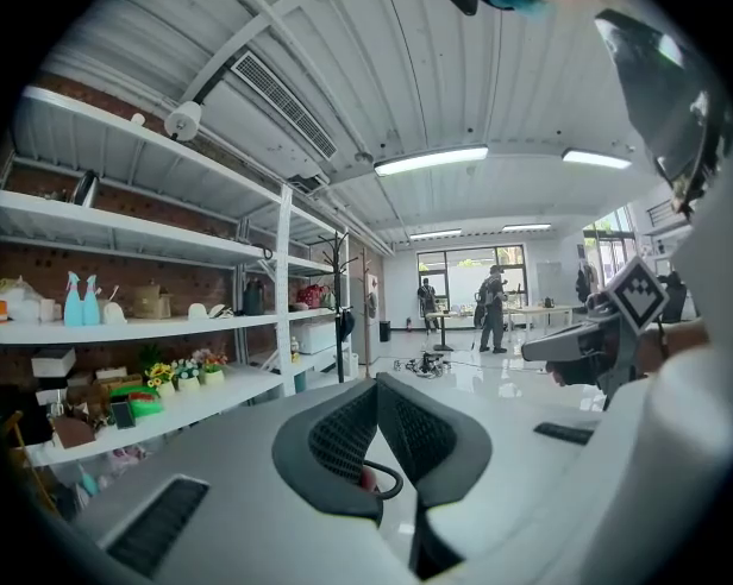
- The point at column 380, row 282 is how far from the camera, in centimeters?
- Roughly 531 centimeters from the viewpoint.
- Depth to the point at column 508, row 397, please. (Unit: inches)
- It's 55 inches away.
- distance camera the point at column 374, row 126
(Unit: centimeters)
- I'd say 147 centimeters.
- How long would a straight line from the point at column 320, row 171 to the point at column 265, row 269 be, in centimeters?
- Best guess: 137 centimeters.
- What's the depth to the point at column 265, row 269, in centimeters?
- 122 centimeters from the camera.
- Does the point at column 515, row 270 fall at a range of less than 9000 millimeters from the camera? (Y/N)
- Y
